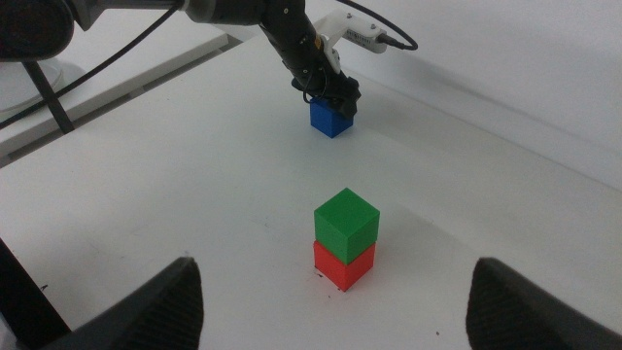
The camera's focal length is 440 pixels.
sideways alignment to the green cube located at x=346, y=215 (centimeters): right 3
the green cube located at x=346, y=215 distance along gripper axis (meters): 0.31
